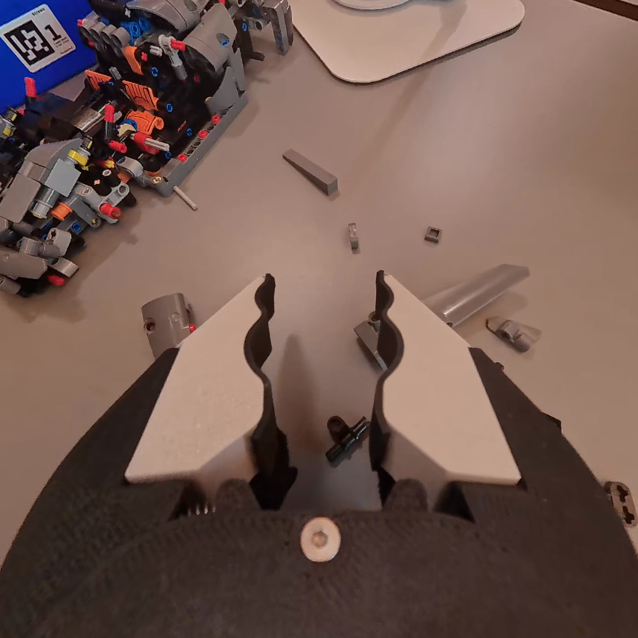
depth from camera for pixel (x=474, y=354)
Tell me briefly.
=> By my estimate, pixel (x=474, y=354) is 3.5 inches from the camera.
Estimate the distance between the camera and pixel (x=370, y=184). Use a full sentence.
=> In this image, the depth of pixel (x=370, y=184) is roughly 8.2 inches.
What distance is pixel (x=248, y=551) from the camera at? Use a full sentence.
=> Seen from the camera, pixel (x=248, y=551) lies at a depth of 1.9 inches.
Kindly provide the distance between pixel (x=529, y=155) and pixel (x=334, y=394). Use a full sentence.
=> The vector from pixel (x=529, y=155) to pixel (x=334, y=394) has a length of 7.5 inches.
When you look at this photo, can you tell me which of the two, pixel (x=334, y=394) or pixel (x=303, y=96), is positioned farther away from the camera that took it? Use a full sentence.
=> Checking pixel (x=334, y=394) against pixel (x=303, y=96), the farther from the camera turns out to be pixel (x=303, y=96).
